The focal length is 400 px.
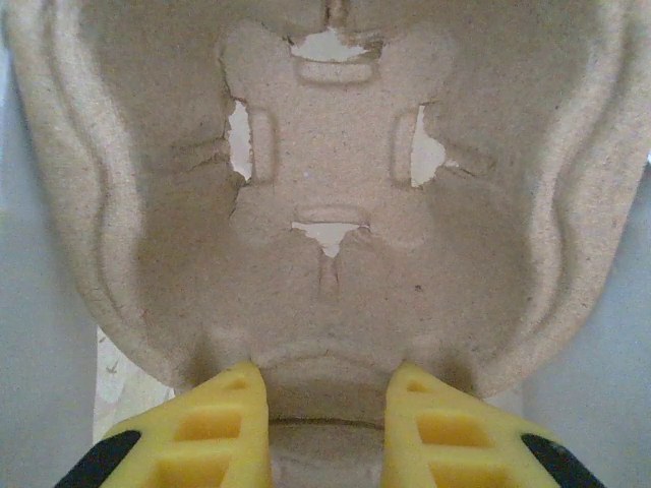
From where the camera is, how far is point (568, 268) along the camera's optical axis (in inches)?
2.96

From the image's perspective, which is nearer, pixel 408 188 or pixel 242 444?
pixel 242 444

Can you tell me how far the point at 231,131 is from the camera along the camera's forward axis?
0.328 feet

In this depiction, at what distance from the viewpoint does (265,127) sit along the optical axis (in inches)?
3.94

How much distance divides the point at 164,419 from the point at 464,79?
90 mm

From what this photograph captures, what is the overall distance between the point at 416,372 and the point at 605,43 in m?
0.07

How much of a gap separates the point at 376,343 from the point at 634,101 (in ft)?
0.21

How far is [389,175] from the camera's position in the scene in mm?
105

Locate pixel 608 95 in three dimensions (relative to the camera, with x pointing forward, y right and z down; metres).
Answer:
(0.064, 0.046, -0.024)

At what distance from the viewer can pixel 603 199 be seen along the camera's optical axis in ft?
0.23

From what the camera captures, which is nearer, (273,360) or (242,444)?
(242,444)

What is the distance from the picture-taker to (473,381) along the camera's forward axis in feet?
0.28

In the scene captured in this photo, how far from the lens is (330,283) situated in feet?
0.33

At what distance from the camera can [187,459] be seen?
0.193ft

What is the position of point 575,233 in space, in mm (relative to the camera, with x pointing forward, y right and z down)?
(72, 46, -2)
